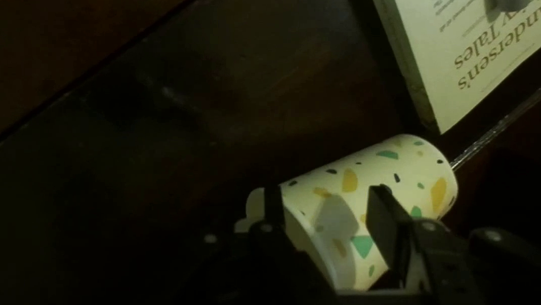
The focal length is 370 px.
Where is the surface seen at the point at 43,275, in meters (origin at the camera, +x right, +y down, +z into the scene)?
(-0.119, 0.064, 0.190)

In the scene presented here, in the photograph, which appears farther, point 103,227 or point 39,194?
point 103,227

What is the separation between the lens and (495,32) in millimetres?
245

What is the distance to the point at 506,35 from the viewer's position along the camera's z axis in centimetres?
25.1

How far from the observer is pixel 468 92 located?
0.851 feet

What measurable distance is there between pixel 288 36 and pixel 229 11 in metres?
0.036

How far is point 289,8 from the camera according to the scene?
19.4 cm

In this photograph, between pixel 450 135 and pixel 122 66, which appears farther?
pixel 450 135

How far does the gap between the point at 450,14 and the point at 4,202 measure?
0.834 feet

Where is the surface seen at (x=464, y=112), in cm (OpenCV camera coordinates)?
(13.7, -2.8, 26.7)

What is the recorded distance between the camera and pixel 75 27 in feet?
0.501

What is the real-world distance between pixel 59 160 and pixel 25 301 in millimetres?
84

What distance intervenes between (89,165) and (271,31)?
11.3 cm

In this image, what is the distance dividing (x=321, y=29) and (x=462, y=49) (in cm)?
9.7

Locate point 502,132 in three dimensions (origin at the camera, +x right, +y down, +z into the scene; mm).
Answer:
(206, -17, 336)

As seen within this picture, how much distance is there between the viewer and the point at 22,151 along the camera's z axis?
0.162 metres

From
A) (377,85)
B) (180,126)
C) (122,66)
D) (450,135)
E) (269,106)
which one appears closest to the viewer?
(122,66)

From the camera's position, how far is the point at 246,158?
22.0 cm

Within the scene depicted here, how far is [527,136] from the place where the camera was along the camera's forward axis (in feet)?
1.176

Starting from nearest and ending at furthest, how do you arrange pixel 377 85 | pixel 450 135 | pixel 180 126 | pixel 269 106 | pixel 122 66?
pixel 122 66 < pixel 180 126 < pixel 269 106 < pixel 377 85 < pixel 450 135

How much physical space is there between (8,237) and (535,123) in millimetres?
420

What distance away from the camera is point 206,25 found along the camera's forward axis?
0.178 m

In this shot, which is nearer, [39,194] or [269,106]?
[39,194]
